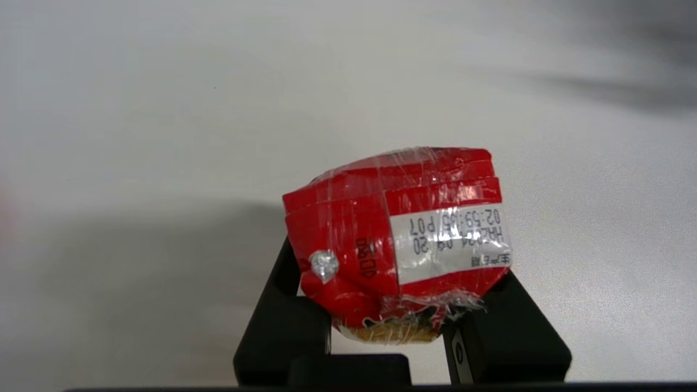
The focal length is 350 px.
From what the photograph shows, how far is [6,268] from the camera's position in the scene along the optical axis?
173mm

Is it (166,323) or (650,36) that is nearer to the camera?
(166,323)

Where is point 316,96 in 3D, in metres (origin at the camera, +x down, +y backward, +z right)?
(-0.059, -0.196, -0.021)

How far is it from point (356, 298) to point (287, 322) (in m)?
0.015

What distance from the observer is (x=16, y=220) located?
0.178 metres

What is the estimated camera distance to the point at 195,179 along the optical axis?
0.605ft

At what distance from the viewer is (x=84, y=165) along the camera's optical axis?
0.185 m

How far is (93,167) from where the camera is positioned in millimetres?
185

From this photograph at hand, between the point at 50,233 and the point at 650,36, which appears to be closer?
the point at 50,233

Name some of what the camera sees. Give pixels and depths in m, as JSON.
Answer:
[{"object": "milk", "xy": [402, 245], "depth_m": 0.071}]

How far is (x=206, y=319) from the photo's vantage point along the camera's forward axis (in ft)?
0.554

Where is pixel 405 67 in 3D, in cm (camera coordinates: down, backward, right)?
(-7.7, -20.2, 3.0)

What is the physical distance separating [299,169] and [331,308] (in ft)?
0.401

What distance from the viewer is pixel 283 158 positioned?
0.188m

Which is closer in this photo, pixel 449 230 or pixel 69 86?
pixel 449 230

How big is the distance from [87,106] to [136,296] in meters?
0.110

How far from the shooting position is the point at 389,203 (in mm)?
73

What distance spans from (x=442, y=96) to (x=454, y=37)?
40mm
